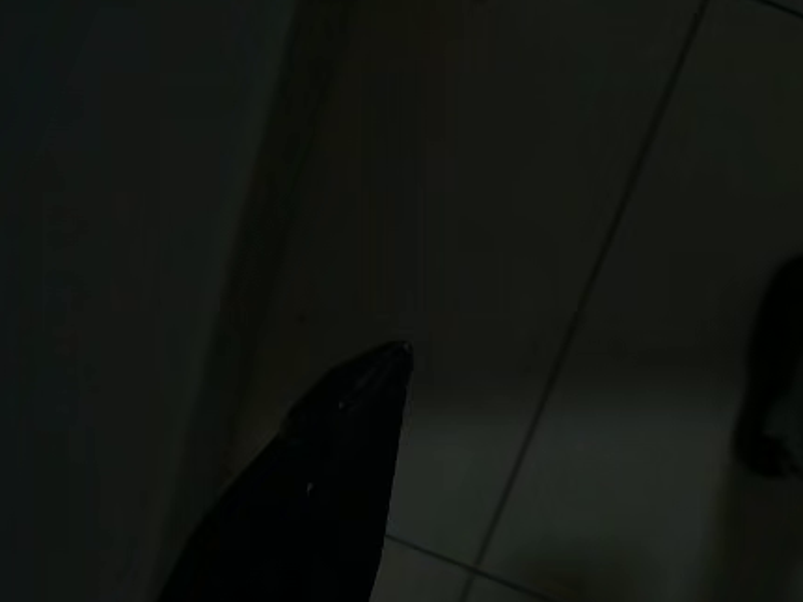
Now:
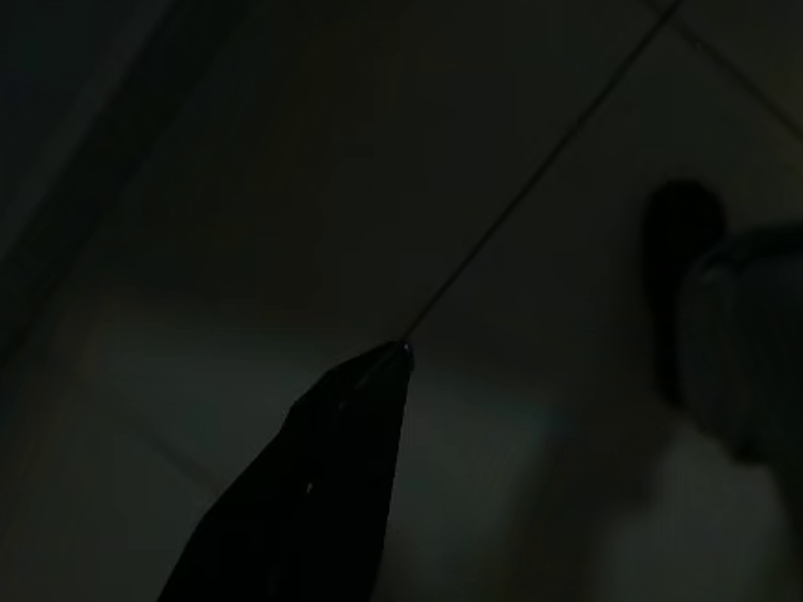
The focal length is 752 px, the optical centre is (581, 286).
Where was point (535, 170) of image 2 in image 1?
[646, 174]
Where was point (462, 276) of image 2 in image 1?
[607, 295]
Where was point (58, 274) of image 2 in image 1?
[252, 398]
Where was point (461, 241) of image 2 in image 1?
[595, 262]
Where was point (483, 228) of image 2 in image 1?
[613, 244]
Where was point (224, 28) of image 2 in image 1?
[327, 136]
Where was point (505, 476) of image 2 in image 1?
[702, 472]
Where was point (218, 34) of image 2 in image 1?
[324, 143]
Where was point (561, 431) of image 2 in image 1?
[744, 415]
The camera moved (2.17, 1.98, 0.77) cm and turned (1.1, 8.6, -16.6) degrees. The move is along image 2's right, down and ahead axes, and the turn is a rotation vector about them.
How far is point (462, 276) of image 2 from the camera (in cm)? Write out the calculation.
Same point in image 1: (607, 295)
Lens distortion: small
Without the rotation = (607, 295) rotated by (-1.1, -8.6, 16.6) degrees = (490, 300)
Parallax in x = 490 - 462 = 28 px
Pixels from centre = 490 - 581 = -91 px
Depth = (focal length * move right - pixels from centre * move ahead) / parallax = (752 * 2.17 - (-91) * 0.77) / 28 = (1631.84 - (-70.07)) / 28 = 1701.91 / 28 = 60.8 cm
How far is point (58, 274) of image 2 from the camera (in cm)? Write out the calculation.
Same point in image 1: (252, 398)
Lens distortion: too large to triangulate
Depth ~ 61.0 cm
